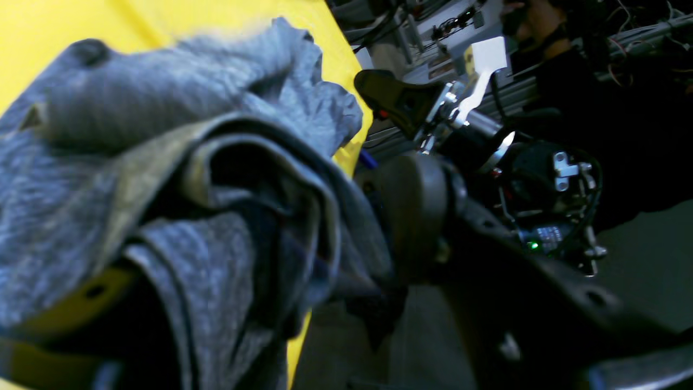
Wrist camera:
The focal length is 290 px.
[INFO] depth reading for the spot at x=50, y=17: 0.16 meters
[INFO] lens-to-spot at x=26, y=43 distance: 0.15 meters
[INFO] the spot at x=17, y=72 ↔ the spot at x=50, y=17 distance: 0.05 meters
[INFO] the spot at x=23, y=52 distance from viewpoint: 0.15 meters
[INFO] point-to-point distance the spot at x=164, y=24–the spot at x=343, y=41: 0.41 meters
